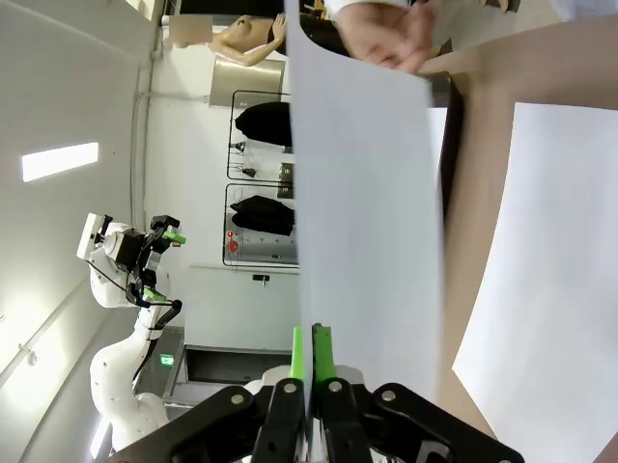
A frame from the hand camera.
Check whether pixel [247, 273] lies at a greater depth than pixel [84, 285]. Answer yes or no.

yes

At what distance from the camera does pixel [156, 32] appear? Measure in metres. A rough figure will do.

Approximately 3.5m.

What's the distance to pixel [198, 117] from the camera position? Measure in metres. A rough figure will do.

Somewhere near 3.9m.

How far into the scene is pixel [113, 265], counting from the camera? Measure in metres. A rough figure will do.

Close to 0.5m.

